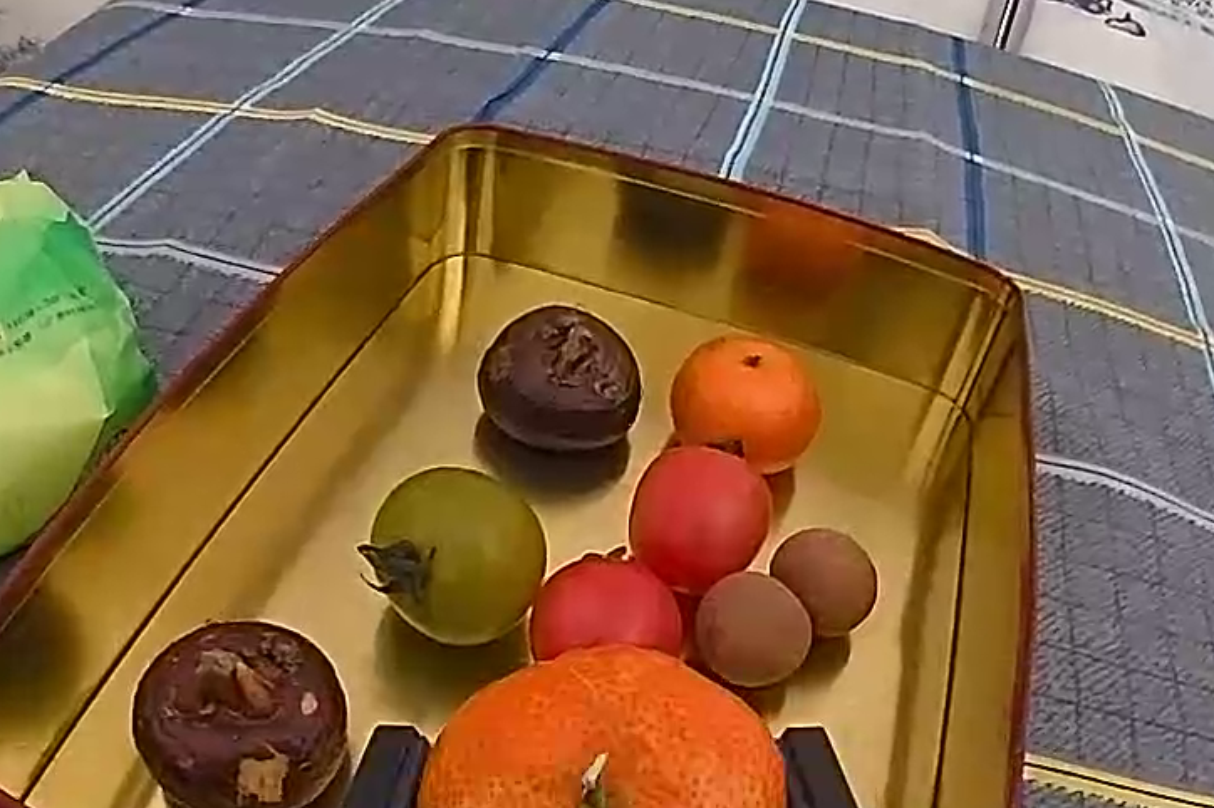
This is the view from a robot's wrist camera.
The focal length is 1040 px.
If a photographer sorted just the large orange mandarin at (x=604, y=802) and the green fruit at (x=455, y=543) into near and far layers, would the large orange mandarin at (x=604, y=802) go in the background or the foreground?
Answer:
the foreground
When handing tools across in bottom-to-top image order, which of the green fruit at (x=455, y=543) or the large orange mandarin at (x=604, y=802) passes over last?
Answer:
the green fruit
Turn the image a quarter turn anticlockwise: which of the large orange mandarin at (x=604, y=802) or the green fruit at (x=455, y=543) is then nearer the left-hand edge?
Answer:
the green fruit
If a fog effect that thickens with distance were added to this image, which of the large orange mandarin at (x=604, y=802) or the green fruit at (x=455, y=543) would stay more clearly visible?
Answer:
the large orange mandarin
